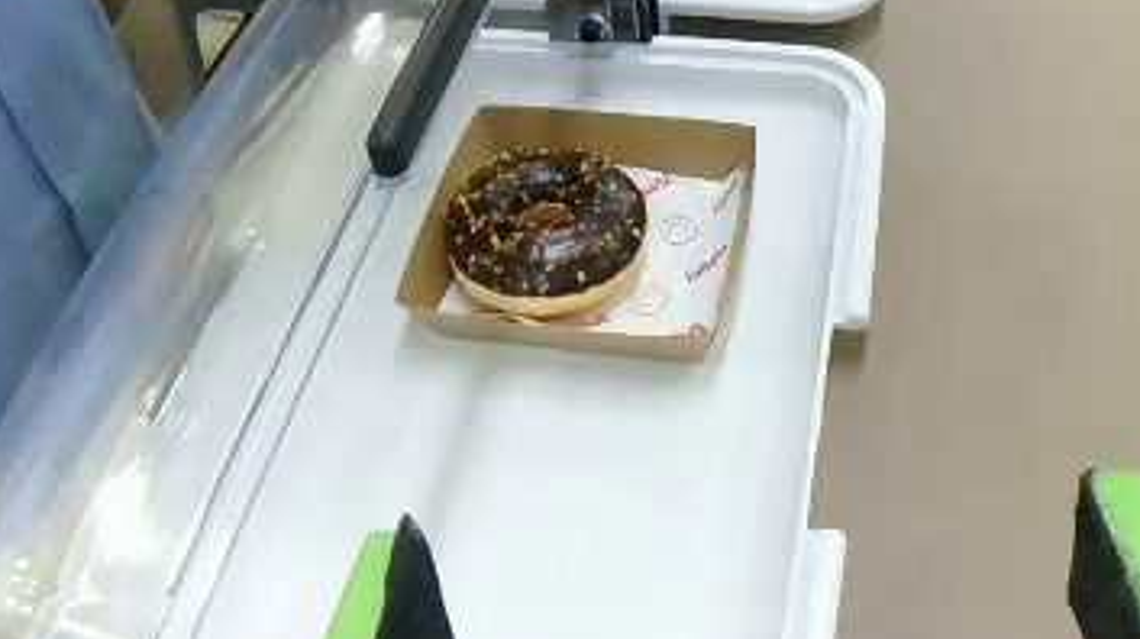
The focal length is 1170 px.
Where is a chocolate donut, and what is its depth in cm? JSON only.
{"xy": [547, 217], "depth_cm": 54.6}
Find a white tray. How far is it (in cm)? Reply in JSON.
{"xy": [611, 505], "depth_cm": 45.2}
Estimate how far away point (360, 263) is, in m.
0.551
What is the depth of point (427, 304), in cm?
52.4
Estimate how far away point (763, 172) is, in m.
0.600
